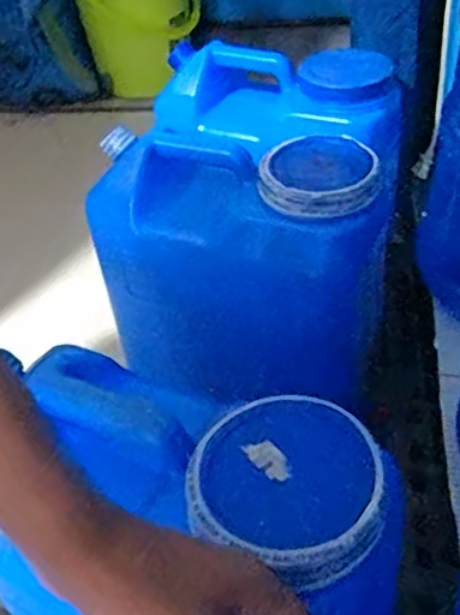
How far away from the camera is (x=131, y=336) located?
2.607 ft

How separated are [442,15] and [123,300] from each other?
1.674 feet

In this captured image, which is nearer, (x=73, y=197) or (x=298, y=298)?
(x=298, y=298)

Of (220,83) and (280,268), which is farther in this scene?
(220,83)

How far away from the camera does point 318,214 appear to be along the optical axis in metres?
0.63

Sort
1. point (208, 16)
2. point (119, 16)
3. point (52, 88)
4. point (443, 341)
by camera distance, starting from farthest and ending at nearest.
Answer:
point (208, 16), point (52, 88), point (119, 16), point (443, 341)

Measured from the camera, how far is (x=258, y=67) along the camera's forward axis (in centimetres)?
87.4

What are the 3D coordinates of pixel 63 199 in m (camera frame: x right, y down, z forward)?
(-0.454, -0.295, 1.882)

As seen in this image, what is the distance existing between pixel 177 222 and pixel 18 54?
1172 millimetres

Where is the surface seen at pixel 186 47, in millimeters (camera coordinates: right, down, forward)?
(-59, -357, 924)

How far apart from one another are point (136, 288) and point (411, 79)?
18.87 inches

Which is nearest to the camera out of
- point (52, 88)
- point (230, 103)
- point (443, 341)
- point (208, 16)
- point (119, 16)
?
point (443, 341)

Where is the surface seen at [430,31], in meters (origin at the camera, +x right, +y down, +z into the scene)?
(0.257, -0.354, 0.845)

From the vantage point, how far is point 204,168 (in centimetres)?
71.7

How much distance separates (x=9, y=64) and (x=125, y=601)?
1.66m

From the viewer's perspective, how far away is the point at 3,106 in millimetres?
1782

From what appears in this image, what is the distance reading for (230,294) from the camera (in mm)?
729

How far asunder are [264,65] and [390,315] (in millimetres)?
363

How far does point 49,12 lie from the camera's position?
1607 mm

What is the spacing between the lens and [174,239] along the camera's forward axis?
726 mm

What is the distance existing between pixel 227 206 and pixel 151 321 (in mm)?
165

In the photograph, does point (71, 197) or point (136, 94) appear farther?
point (71, 197)

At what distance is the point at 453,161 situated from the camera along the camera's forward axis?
2.296 ft
